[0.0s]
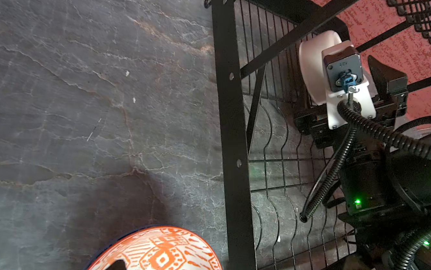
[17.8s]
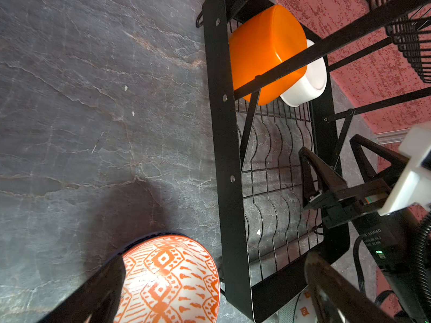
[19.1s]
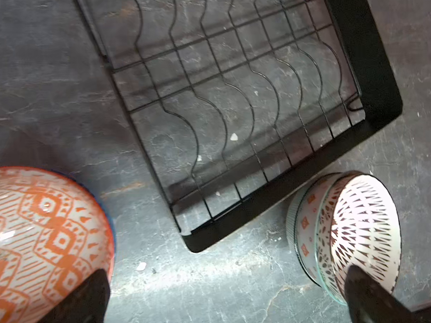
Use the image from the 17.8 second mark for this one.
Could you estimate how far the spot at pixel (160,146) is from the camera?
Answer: I'd estimate 235 mm.
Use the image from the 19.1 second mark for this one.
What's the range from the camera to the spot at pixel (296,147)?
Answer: Depth: 301 mm.
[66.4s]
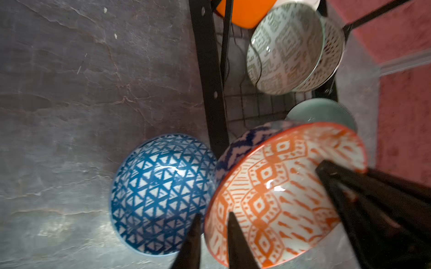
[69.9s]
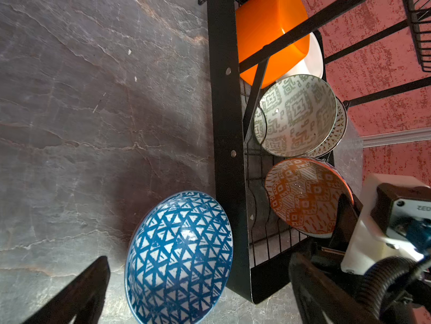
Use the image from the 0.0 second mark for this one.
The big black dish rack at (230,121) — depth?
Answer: About 259 mm from the camera.
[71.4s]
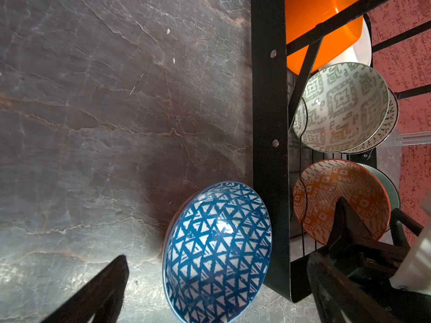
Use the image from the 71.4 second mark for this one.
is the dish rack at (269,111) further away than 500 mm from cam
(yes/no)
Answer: no
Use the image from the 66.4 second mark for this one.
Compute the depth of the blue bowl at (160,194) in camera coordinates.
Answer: It's about 180 mm away.
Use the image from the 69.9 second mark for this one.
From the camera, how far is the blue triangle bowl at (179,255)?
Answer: Somewhere near 211 mm.
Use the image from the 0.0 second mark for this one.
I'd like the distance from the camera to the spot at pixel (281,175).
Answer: The depth is 341 mm.
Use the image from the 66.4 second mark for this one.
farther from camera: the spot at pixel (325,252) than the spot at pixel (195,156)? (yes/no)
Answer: yes
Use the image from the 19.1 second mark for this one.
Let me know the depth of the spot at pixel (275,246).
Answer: Depth: 294 mm.
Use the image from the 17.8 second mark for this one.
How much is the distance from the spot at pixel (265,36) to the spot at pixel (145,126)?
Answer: Roughly 183 mm.
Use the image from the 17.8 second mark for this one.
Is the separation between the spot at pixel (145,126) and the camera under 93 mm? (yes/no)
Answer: no
